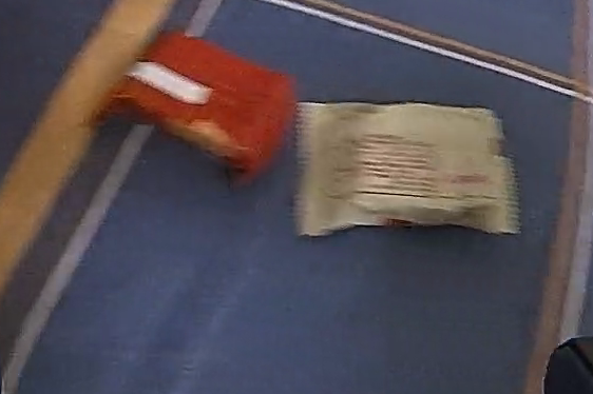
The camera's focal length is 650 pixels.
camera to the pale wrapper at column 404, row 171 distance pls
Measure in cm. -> 25.7 cm
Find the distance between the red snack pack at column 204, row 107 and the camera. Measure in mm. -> 261 mm
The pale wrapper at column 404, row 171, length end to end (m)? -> 0.092 m
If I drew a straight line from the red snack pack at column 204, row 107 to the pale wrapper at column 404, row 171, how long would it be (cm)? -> 8.5 cm
